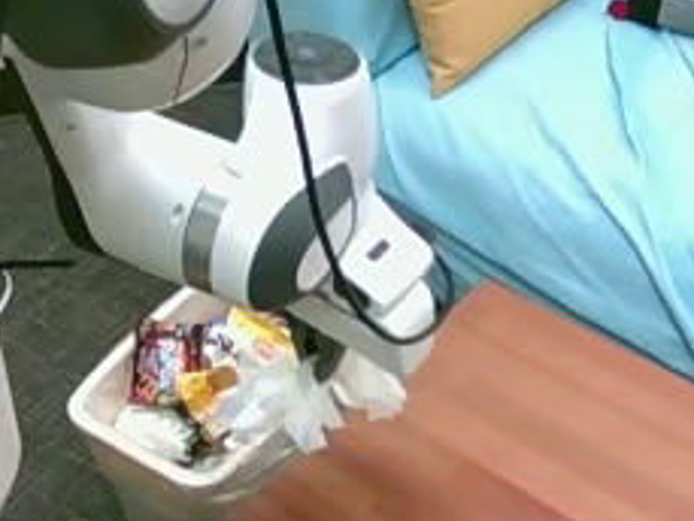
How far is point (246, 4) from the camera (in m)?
0.525
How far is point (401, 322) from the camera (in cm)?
86.3
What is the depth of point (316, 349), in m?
0.985
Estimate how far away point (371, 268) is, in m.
0.838
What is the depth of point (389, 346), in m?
0.893
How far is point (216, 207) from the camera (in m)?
0.719
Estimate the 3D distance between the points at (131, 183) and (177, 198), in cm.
3.2
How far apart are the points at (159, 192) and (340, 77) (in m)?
0.134
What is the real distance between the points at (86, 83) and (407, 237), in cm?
33.7
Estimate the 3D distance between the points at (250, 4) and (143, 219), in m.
0.236
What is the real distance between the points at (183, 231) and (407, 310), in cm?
20.1
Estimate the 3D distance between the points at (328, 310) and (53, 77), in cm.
36.3
